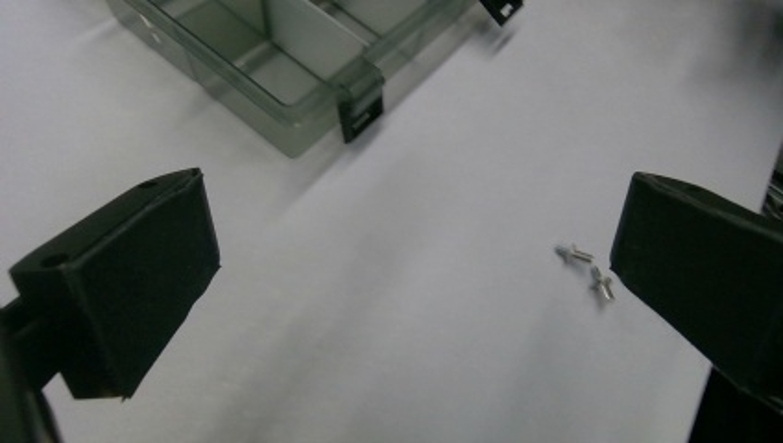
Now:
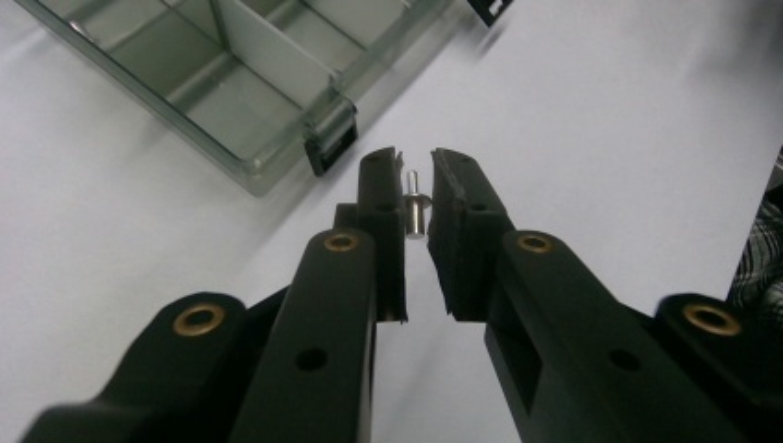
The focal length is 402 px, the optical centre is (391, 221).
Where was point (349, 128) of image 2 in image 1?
[377, 98]
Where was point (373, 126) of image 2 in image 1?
[397, 108]
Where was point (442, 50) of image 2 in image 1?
[458, 49]
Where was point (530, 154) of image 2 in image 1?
[541, 137]
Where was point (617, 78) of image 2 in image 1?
[619, 78]
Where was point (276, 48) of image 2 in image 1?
[315, 28]
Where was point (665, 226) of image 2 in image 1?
hidden
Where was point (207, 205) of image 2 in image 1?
[245, 165]
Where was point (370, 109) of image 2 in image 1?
[394, 92]
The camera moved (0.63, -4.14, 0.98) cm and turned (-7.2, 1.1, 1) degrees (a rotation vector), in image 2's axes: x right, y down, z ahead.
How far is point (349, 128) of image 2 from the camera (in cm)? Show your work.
Match in image 1: (377, 98)
Lens distortion: small
Corrected for the turn = (377, 98) rotated by (7.2, -1.1, -1) degrees = (366, 40)
Disparity in y = 40 - 128 = -88 px
Pixels from centre = 40 - 221 = -181 px
Depth = (focal length * move down - pixels from centre * move ahead) / disparity = (402 * (-4.14) - (-181) * 0.98) / (-88) = (-1664.28 - (-177.38)) / (-88) = -1486.9 / (-88) = 16.9 cm
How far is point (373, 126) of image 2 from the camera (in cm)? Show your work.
Match in image 1: (397, 108)
Lens distortion: small
Corrected for the turn = (397, 108) rotated by (7.2, -1.1, -1) degrees = (387, 51)
Disparity in y = 51 - 126 = -75 px
Pixels from centre = 51 - 221 = -170 px
Depth = (focal length * move down - pixels from centre * move ahead) / disparity = (402 * (-4.14) - (-170) * 0.98) / (-75) = (-1664.28 - (-166.6)) / (-75) = -1497.68 / (-75) = 20.0 cm
